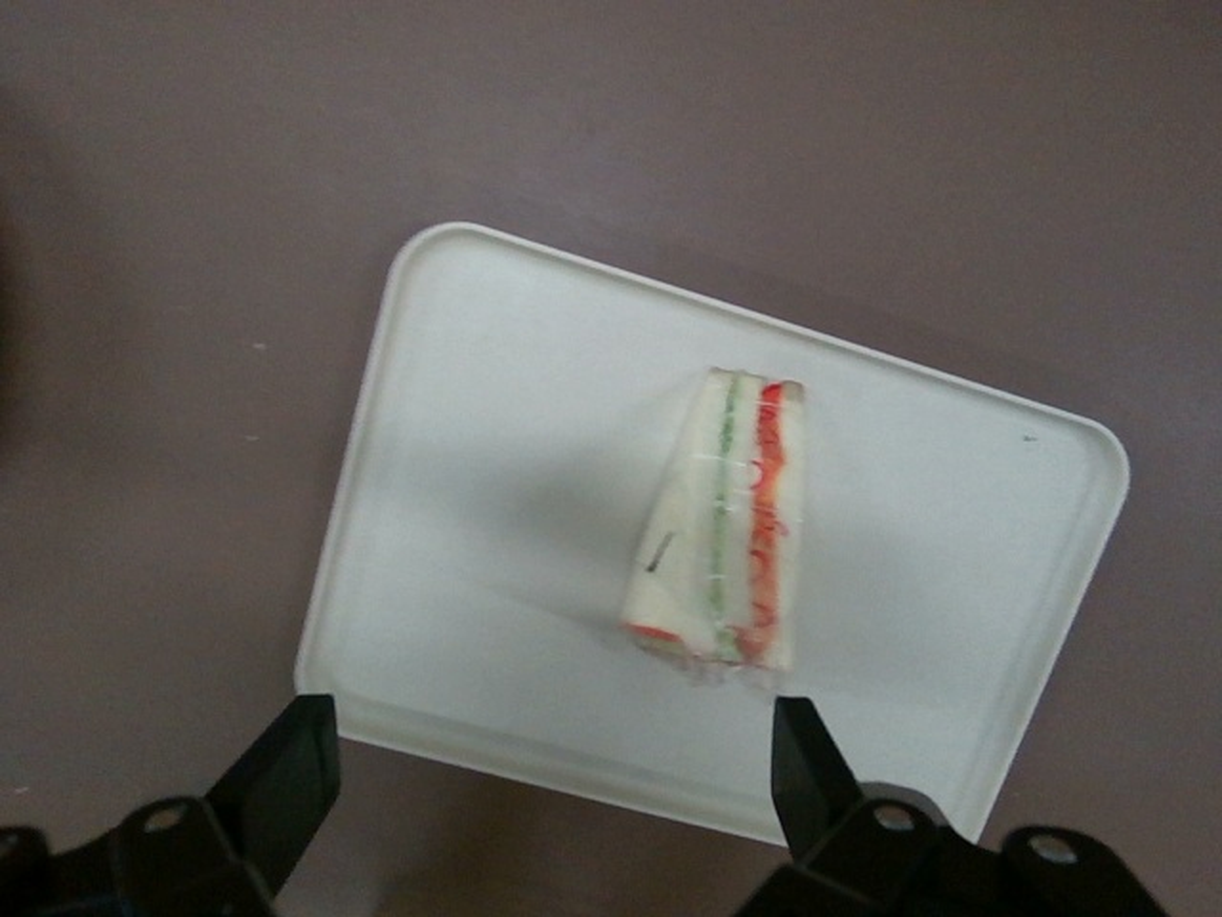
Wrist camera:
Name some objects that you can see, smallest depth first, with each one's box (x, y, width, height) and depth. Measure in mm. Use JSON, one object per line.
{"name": "wrapped sandwich", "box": [622, 369, 184, 302], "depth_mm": 301}
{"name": "white tray", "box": [296, 224, 832, 618], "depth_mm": 364}

